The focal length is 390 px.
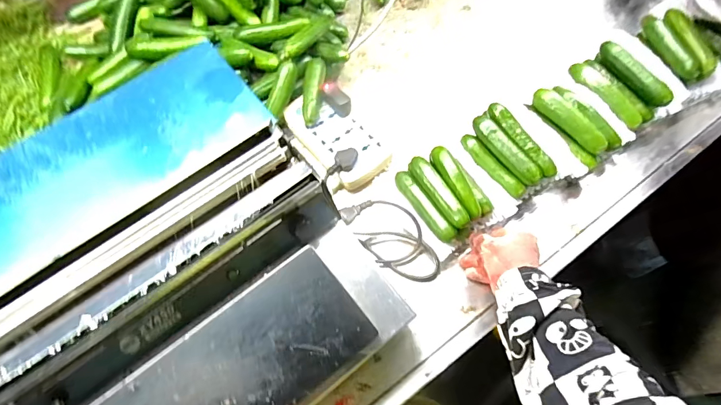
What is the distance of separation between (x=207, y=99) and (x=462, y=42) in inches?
19.16

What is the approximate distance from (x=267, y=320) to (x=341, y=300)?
3.17 inches

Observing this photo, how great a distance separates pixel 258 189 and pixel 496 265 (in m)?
0.286

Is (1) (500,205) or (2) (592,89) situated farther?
(2) (592,89)

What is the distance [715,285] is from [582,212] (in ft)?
2.986

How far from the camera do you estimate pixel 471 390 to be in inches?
26.77

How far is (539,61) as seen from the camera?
677 mm

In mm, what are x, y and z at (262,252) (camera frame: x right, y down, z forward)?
(-110, 56, 436)

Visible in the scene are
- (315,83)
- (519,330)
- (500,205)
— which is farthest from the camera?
(315,83)

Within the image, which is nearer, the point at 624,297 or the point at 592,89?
the point at 592,89

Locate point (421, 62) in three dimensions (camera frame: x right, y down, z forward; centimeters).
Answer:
(11.0, -25.3, 70.5)

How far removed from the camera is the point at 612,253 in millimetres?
1253

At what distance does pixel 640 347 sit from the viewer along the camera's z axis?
4.048ft

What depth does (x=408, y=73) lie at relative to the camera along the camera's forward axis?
0.686m

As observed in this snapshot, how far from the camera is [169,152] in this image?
446 millimetres

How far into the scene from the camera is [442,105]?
24.97 inches

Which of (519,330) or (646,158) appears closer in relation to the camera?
(519,330)

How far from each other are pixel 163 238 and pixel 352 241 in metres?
0.207

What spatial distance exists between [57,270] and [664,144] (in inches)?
32.85

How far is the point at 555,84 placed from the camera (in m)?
0.634

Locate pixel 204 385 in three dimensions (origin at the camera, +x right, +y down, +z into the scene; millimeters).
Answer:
(-156, 183, 391)

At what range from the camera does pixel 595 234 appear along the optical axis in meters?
0.561

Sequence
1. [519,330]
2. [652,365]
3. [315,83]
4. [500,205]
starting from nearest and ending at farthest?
[519,330]
[500,205]
[315,83]
[652,365]
